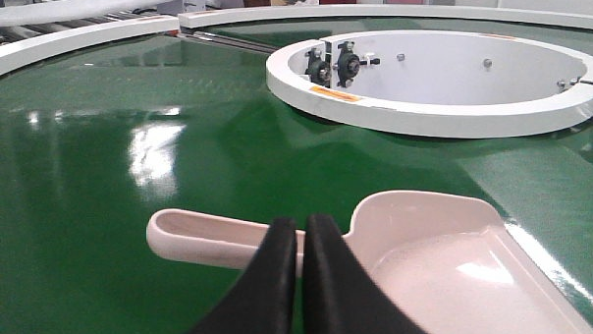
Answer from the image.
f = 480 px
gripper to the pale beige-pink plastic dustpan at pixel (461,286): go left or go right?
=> Right
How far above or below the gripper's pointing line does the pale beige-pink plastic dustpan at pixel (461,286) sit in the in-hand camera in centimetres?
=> Down: 17.3 centimeters
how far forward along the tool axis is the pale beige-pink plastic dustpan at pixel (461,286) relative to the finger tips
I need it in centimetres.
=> Roughly 19.4 centimeters
